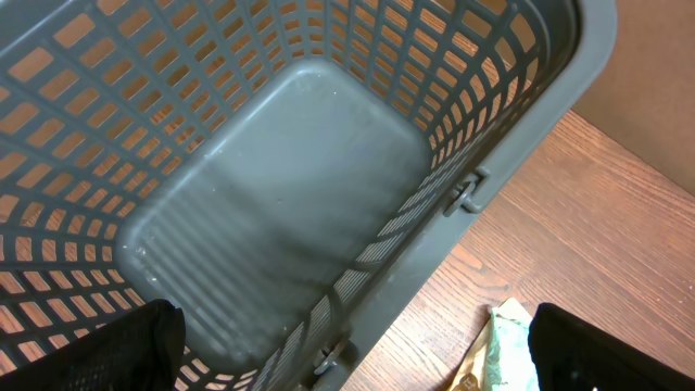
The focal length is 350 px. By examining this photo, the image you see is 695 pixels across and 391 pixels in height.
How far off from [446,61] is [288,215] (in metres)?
0.25

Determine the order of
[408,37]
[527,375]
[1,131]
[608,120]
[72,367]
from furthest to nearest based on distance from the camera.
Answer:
[608,120] → [527,375] → [408,37] → [1,131] → [72,367]

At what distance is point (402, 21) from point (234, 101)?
0.718ft

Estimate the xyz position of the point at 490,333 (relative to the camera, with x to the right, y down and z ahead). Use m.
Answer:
(0.165, 0.161, 0.411)

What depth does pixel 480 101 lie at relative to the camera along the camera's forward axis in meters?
0.31

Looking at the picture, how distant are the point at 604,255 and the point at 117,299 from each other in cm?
56.6

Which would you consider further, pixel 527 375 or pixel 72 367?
pixel 527 375

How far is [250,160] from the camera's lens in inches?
17.63

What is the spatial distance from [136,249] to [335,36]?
0.35 metres

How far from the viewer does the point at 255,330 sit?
1.310 ft

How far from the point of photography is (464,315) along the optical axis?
42.4cm

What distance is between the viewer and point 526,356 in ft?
1.30

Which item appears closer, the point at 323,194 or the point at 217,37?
the point at 217,37

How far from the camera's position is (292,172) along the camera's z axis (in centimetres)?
44.5

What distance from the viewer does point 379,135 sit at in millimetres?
458

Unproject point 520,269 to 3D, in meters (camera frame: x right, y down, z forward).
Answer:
(0.213, 0.091, 0.437)

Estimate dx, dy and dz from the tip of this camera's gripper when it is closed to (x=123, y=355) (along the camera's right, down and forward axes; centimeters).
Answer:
(-4.9, 0.1, -1.9)

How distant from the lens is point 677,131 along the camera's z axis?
415 millimetres

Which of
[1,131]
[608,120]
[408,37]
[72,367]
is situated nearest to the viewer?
[72,367]

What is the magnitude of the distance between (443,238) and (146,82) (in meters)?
0.30

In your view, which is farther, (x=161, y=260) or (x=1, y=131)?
(x=161, y=260)

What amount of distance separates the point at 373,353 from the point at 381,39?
0.35 meters

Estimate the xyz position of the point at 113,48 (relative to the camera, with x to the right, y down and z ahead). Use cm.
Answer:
(-17.9, -11.2, 26.5)

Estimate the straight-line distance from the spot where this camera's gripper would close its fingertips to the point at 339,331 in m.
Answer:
0.04

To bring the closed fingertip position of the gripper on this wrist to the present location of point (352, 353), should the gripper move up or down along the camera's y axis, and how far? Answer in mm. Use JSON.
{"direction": "down", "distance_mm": 25}

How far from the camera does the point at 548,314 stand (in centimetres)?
8.5

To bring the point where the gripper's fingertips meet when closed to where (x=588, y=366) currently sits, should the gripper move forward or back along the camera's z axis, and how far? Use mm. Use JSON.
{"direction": "back", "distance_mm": 27}
